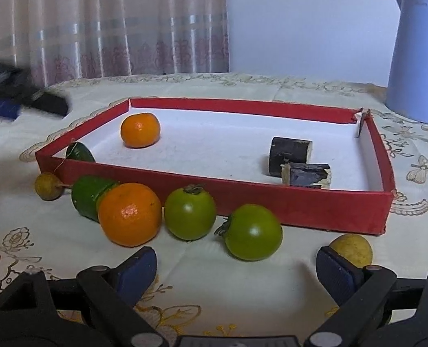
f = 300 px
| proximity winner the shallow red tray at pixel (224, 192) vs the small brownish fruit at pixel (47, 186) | The shallow red tray. |
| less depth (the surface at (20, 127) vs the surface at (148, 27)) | The surface at (20, 127). |
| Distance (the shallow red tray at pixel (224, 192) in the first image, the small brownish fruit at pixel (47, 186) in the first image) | 0.161 m. |
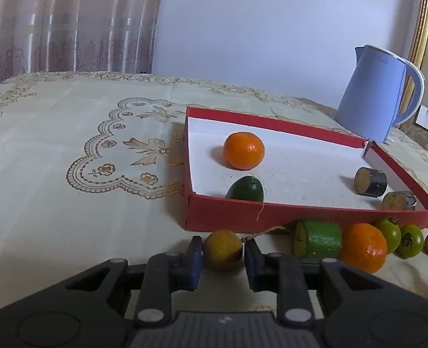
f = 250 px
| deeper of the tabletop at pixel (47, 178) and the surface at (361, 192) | The surface at (361, 192). |
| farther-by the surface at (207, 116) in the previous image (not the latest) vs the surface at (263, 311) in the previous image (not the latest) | 0.241 m. |
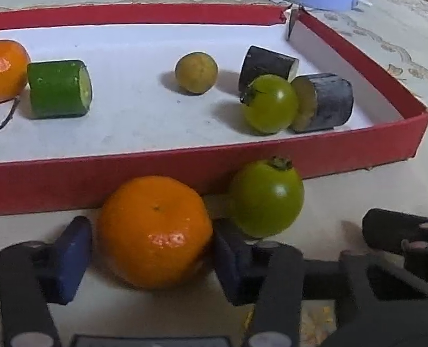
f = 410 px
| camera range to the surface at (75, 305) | 0.139 m. |
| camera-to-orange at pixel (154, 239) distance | 0.131 m. |
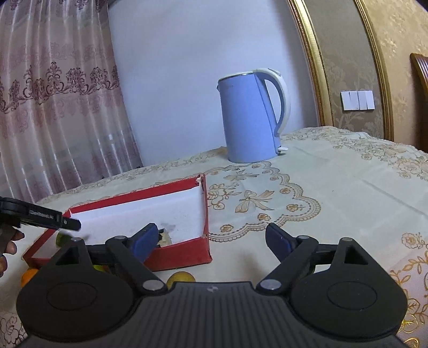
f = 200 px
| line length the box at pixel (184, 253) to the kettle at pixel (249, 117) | 0.373 m. |
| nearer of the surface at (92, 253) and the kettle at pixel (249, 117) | The surface at (92, 253). |
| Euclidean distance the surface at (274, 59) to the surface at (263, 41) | 0.116 m. |
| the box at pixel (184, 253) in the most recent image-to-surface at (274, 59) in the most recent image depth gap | 0.673 m. |
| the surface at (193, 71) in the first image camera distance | 1.350 m. |
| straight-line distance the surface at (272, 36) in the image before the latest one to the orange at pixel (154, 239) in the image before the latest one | 0.282 m. |
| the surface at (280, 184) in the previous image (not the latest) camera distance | 0.167 m. |
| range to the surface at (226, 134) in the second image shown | 0.335 m. |
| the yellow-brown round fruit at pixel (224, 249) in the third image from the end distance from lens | 0.138 m. |
